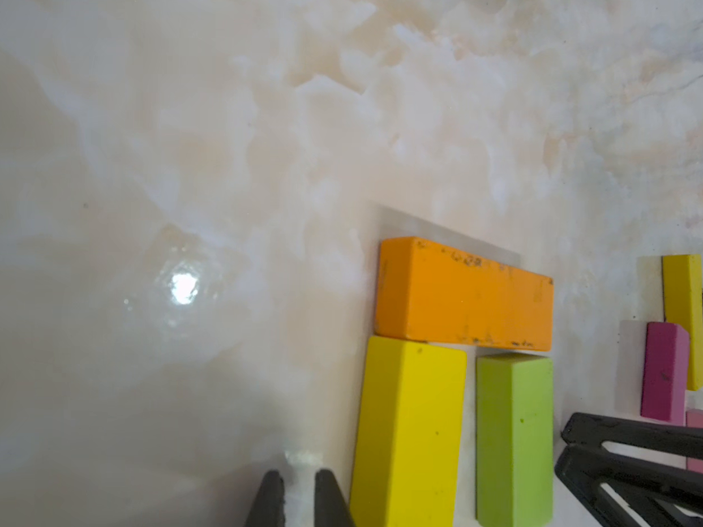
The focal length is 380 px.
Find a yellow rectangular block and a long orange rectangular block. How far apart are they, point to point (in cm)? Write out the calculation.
Yellow rectangular block: at (402, 497), depth ≈ 10.4 cm
Long orange rectangular block: at (451, 297), depth ≈ 11.8 cm
Gap in the image plane ≈ 5.4 cm
Depth gap = 11.8 - 10.4 = 1.4 cm
Distance = √(gap in the image plane² + depth gap²) = √(5.4² + 1.4²) = 5.6 cm
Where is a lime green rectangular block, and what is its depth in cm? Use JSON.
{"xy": [515, 432], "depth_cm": 13.5}
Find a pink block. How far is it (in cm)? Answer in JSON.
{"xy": [666, 337], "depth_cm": 24.8}
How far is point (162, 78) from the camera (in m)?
0.085
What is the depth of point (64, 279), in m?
0.074
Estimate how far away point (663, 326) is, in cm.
25.1
